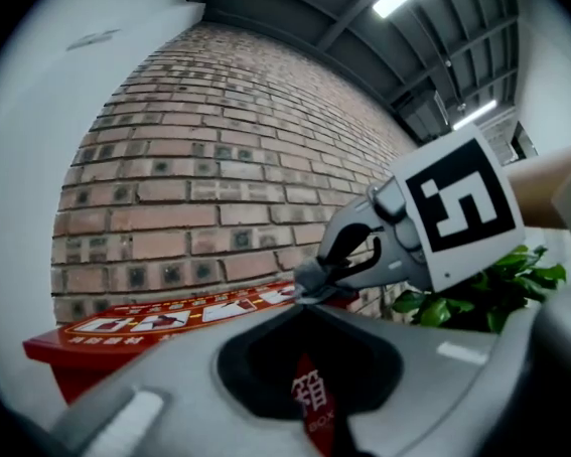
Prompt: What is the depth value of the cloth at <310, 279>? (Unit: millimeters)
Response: Somewhere near 160 mm.

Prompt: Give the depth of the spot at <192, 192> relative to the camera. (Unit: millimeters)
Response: The depth is 310 mm.

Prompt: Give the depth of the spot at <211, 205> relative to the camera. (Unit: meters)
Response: 0.324 m.

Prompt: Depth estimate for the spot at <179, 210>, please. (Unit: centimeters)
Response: Somewhere near 28.9 cm.

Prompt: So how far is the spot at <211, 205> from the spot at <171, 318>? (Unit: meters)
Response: I'd say 0.239 m.

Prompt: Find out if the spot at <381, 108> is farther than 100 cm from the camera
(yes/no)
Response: Yes.

